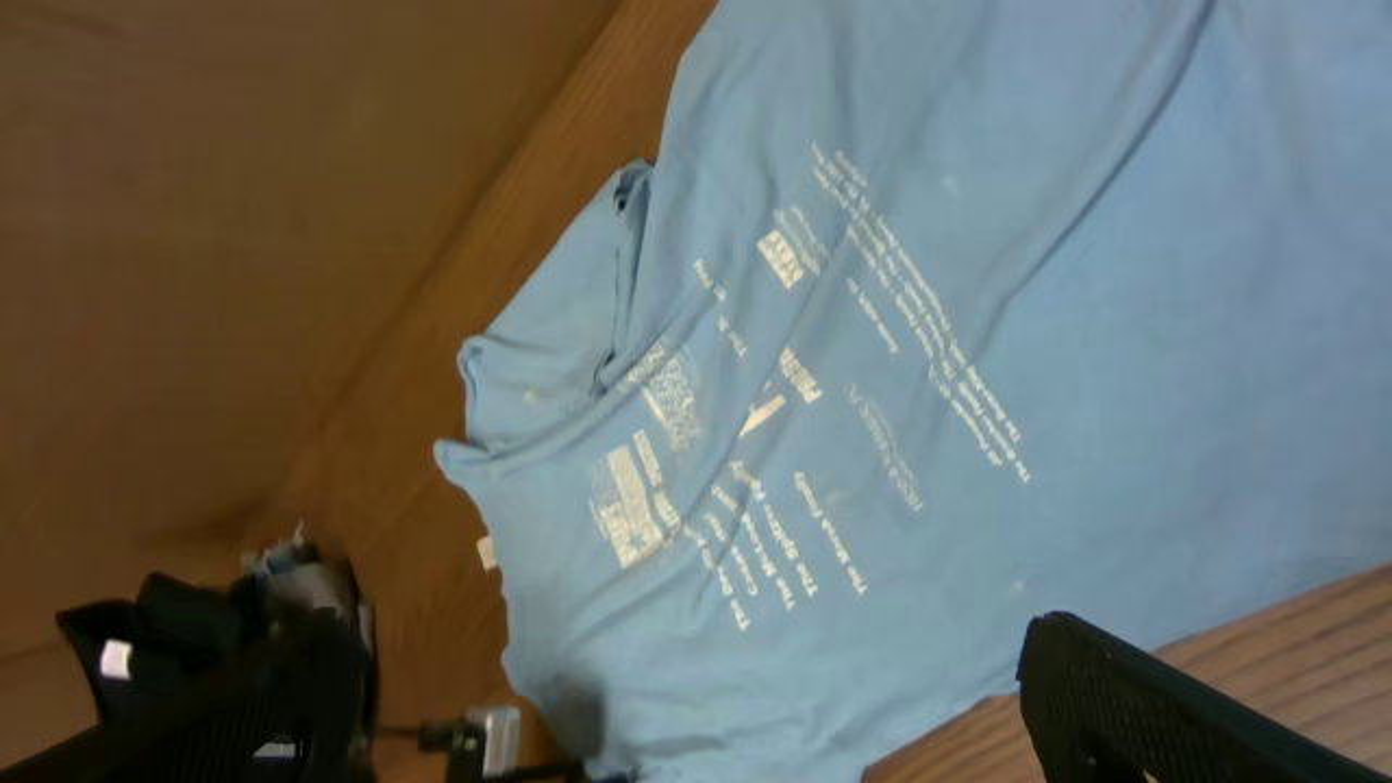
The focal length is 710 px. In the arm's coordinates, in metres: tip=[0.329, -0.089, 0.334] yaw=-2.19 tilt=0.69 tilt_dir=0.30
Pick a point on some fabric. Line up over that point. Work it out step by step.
Fabric: at (929, 370)
Where the gripper would land: (1042, 437)
Offset right in the picture ≈ -0.061 m
Offset up in the picture ≈ 0.036 m
Picture right, in the arm's axes = (cos(yaw), sin(yaw)) = (cos(-2.19), sin(-2.19)) = (-0.580, -0.814)
Picture up, in the arm's axes = (-sin(yaw), cos(yaw)) = (0.814, -0.580)
Move = offset right × picture right + offset up × picture up = -0.061 × (-0.580, -0.814) + 0.036 × (0.814, -0.580) = (0.065, 0.029) m
New position = tip + move = (0.329, -0.089) + (0.065, 0.029) = (0.394, -0.060) m
Length of the move = √(0.065² + 0.029²) = 0.071 m
Lined up before the move (within 0.02 m)? 0.071 ≥ 0.02, so no
